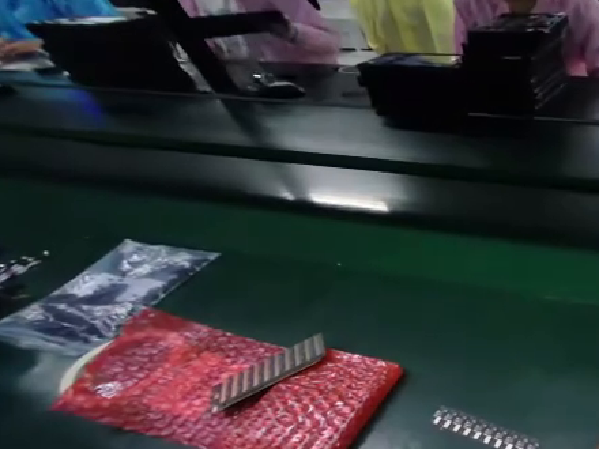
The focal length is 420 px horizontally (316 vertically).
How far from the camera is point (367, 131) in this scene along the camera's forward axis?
1117 mm

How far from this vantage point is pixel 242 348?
52.9 centimetres

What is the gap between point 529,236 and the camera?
54.1 centimetres

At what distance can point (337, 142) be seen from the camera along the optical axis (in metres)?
1.10

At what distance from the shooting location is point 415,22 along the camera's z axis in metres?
1.69

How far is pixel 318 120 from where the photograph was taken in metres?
1.22

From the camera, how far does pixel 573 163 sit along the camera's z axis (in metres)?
0.91

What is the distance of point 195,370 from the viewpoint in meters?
0.52

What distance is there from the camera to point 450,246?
1.895ft
